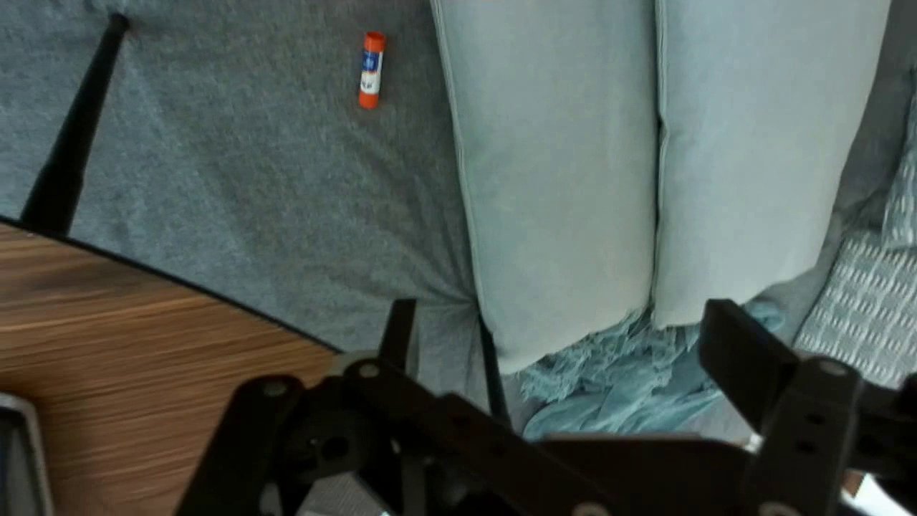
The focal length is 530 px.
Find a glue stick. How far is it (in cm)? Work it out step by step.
Location: (371, 70)
Edges: (367, 109), (375, 31)
Apparent size = √((375 − 367)² + (109 − 31)²) = 78 px
True size ≈ 11.1 cm
Depth = focal length × true size / apparent size = 530 × 11.1 / 78 = 75.4 cm
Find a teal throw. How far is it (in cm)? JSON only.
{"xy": [623, 387], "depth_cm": 115.4}
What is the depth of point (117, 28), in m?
0.656
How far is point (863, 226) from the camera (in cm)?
117.9
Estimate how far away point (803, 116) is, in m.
0.785
